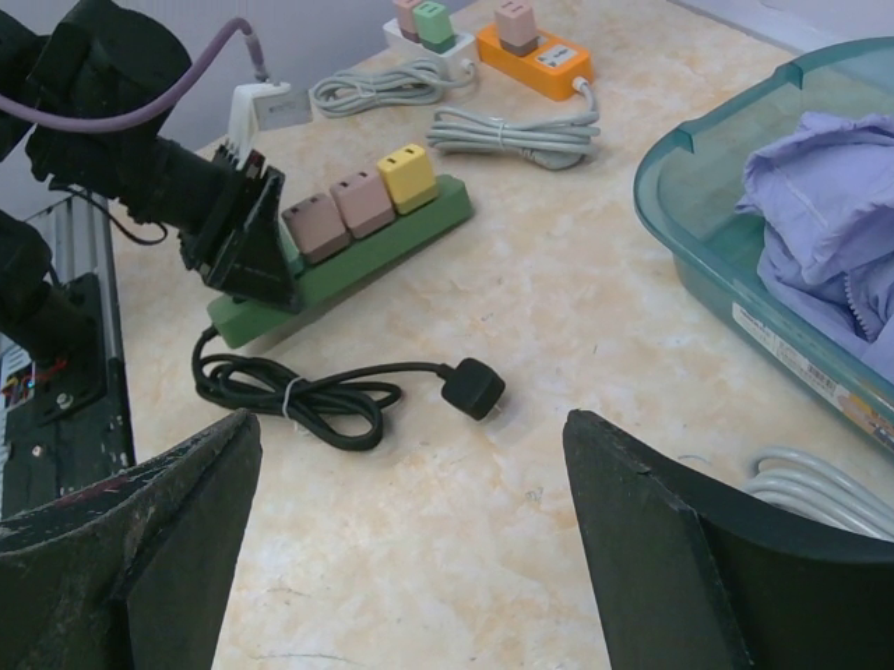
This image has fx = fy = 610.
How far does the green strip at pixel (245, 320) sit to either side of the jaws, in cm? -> left by 14.7 cm
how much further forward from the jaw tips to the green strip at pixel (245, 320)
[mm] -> 249 mm
